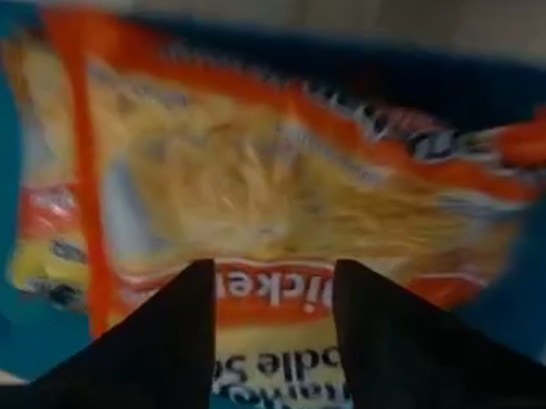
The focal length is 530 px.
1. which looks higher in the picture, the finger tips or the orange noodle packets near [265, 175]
the orange noodle packets near [265, 175]
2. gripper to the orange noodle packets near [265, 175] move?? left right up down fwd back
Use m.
left by 0.004 m, up by 0.020 m, forward by 0.014 m
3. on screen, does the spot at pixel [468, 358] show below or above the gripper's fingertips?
below
